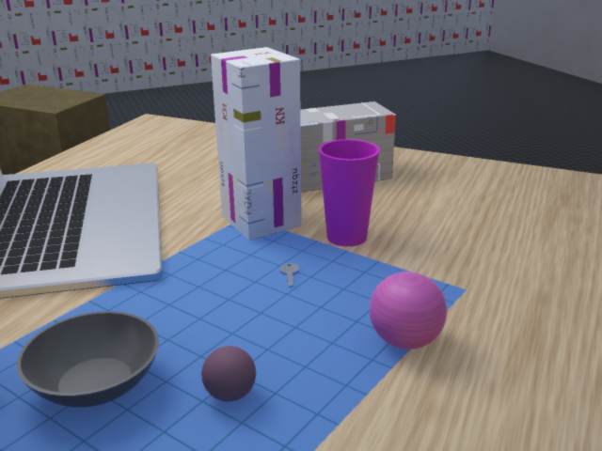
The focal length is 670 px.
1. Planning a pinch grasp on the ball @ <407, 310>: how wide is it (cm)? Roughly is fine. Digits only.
6
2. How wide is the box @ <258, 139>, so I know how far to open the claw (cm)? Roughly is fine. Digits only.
10
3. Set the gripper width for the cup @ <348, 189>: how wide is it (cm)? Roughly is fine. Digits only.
5
